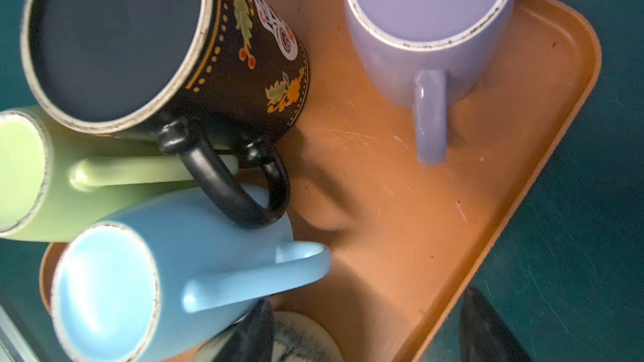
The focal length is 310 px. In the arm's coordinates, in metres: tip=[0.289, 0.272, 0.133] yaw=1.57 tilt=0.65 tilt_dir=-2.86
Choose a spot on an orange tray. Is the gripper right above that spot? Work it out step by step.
Orange tray: at (409, 222)
Going straight down, the gripper lands at: (387, 249)
Gap right in the picture ≈ 0.015 m
Gap up in the picture ≈ 0.017 m
Picture right, in the arm's axes = (cos(yaw), sin(yaw)) = (cos(1.57), sin(1.57)) = (0.001, 1.000)
Picture up, in the arm's axes = (-sin(yaw), cos(yaw)) = (-1.000, 0.001)
Move = gap right * picture right + gap up * picture up = 0.015 * (0.001, 1.000) + 0.017 * (-1.000, 0.001) = (-0.017, 0.015) m
Target = tip + move = (0.289, 0.272) + (-0.017, 0.015) = (0.272, 0.287) m
Length of the move = sqrt((-0.017)^2 + 0.015^2) = 0.023 m
Lined up (within 0.02 m)? 0.023 >= 0.02, so no
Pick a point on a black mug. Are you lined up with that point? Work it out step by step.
Black mug: at (161, 55)
Going straight down, the gripper lands at: (387, 249)
Gap right in the picture ≈ -0.085 m
Gap up in the picture ≈ 0.088 m
Picture right, in the arm's axes = (cos(yaw), sin(yaw)) = (cos(1.57), sin(1.57)) = (0.001, 1.000)
Picture up, in the arm's axes = (-sin(yaw), cos(yaw)) = (-1.000, 0.001)
Move = gap right * picture right + gap up * picture up = -0.085 * (0.001, 1.000) + 0.088 * (-1.000, 0.001) = (-0.088, -0.085) m
Target = tip + move = (0.289, 0.272) + (-0.088, -0.085) = (0.201, 0.187) m
Length of the move = sqrt((-0.088)^2 + (-0.085)^2) = 0.122 m
Lined up (within 0.02 m)? 0.122 >= 0.02, so no
